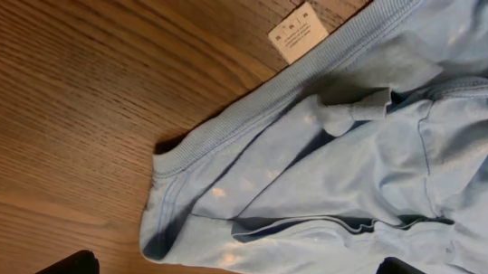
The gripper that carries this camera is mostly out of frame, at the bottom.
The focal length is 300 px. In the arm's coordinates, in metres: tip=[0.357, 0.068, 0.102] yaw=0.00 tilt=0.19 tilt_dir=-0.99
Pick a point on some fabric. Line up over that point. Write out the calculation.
Fabric: pixel (358, 167)
Going straight down, the gripper lands at: (220, 117)
Gap right in the picture ≈ 0.100 m
Gap up in the picture ≈ -0.043 m
Picture right, in the arm's axes = (cos(yaw), sin(yaw)) = (cos(0.00), sin(0.00)) = (1.000, 0.000)
Picture up, in the arm's axes = (-sin(yaw), cos(yaw)) = (0.000, 1.000)
Move = gap right × picture right + gap up × picture up = 0.100 × (1.000, 0.000) + (-0.043) × (0.000, 1.000) = (0.100, -0.043) m
Goal = tip + move = (0.357, 0.068) + (0.100, -0.043) = (0.457, 0.025) m
Distance to move = √(0.100² + (-0.043)²) = 0.109 m
Lined up before the move (within 0.02 m)? 0.109 ≥ 0.02, so no
